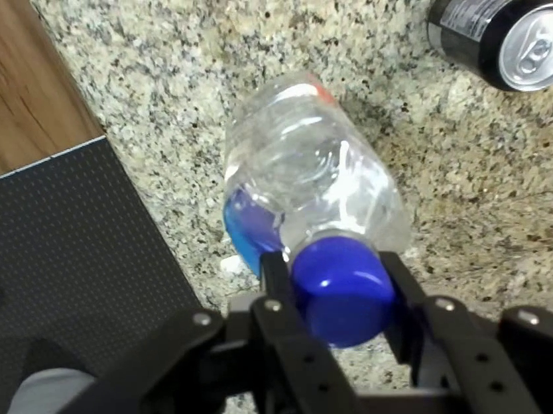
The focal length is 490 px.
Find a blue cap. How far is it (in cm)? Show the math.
Position in the image: (341, 280)
Edge pixels: (317, 240), (367, 340)
Size in the image = √((367 − 317)² + (340 − 240)²) = 112 px
Physical size ≈ 3.4 cm
Distance from the camera = focal length × physical size / size in the image = 490 × 3.4 / 112 = 14.9 cm
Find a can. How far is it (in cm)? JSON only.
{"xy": [512, 38], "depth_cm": 31.2}
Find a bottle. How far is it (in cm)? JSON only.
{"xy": [314, 209], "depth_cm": 17.4}
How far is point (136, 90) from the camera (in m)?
0.43
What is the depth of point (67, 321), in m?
1.69
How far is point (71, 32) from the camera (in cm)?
40.6
